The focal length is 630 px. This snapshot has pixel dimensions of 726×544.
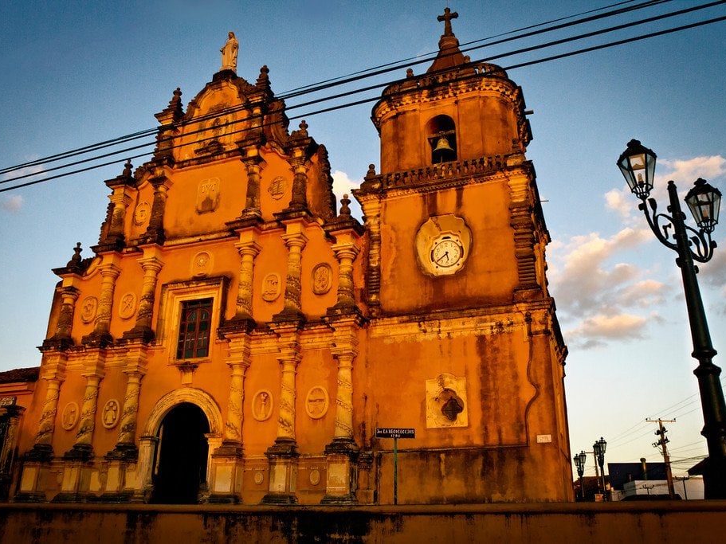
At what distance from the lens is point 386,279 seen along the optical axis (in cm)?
1701

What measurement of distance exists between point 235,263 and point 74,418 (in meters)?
6.75

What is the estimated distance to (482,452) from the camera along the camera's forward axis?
14.3 metres

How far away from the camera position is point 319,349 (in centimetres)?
1679

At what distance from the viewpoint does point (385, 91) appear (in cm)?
1950

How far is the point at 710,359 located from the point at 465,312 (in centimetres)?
869

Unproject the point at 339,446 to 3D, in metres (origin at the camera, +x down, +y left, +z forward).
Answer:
(4.21, 0.58, 15.13)

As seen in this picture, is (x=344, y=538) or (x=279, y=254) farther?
(x=279, y=254)

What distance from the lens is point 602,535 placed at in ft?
25.9

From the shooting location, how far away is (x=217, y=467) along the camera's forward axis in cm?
1622

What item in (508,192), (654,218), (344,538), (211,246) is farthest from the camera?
(211,246)

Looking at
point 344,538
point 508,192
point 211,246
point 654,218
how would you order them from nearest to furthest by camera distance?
1. point 654,218
2. point 344,538
3. point 508,192
4. point 211,246

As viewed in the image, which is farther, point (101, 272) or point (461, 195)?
point (101, 272)

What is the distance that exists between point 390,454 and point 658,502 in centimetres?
811

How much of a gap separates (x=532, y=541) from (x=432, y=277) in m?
8.96

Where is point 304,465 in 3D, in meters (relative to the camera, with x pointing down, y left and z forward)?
(4.87, 1.46, 15.78)

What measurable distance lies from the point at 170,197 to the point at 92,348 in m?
5.53

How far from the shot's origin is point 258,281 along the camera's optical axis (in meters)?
18.5

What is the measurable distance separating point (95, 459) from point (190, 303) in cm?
516

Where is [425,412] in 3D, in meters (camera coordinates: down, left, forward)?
(3.40, -1.50, 15.13)

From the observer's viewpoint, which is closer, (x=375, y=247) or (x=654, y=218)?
(x=654, y=218)

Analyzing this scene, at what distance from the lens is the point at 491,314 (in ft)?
50.1

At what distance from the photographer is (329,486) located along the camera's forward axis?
1499cm
